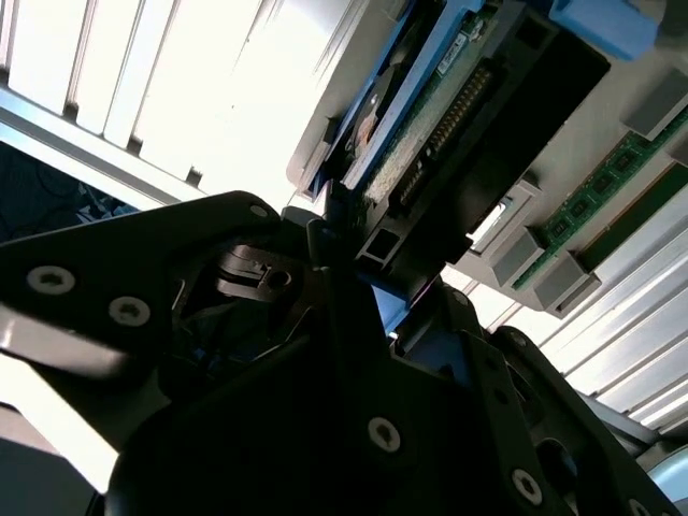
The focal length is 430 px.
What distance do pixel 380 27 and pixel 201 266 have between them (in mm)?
175

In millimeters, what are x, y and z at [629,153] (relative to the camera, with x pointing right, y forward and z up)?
(153, 225, 55)

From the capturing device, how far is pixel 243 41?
0.748 ft

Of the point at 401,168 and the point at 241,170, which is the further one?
the point at 241,170

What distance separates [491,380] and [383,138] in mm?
78

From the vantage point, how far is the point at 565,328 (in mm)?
320

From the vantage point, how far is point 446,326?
0.112 m

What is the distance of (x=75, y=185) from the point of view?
1199mm

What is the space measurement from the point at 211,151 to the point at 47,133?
10.3 cm

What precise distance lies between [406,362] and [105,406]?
57 millimetres

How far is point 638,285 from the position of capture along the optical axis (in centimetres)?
29.5

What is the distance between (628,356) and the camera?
33.0 cm

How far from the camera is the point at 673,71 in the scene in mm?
212

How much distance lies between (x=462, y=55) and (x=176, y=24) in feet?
0.624

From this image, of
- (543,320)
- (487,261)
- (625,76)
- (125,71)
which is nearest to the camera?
(625,76)

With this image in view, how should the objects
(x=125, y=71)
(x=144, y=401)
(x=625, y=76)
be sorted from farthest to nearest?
(x=125, y=71) > (x=625, y=76) > (x=144, y=401)

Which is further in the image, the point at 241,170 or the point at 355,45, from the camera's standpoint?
the point at 241,170

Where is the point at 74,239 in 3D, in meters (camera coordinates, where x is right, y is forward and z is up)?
(-0.049, 0.077, 0.003)

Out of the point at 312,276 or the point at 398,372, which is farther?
the point at 312,276

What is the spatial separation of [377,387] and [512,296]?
24.9cm

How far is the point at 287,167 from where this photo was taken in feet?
0.844

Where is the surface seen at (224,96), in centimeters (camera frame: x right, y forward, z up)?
(-6.9, 24.5, 9.2)

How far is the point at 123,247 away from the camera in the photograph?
8.0cm
